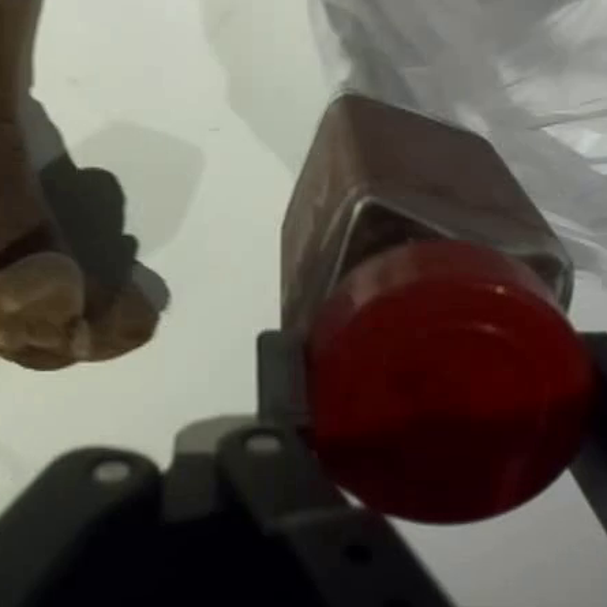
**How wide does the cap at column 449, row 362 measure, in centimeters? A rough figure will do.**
4 centimeters

